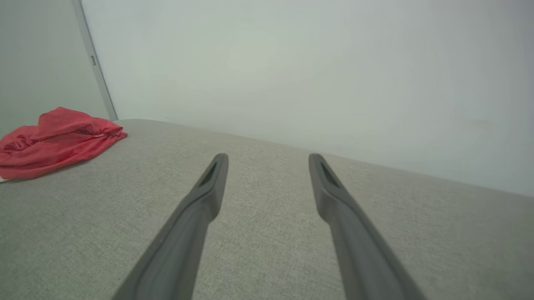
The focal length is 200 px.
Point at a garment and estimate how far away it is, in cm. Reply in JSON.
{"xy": [54, 141], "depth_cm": 33.0}
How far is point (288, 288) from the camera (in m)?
0.174
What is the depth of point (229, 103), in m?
0.643
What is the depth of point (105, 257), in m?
0.198
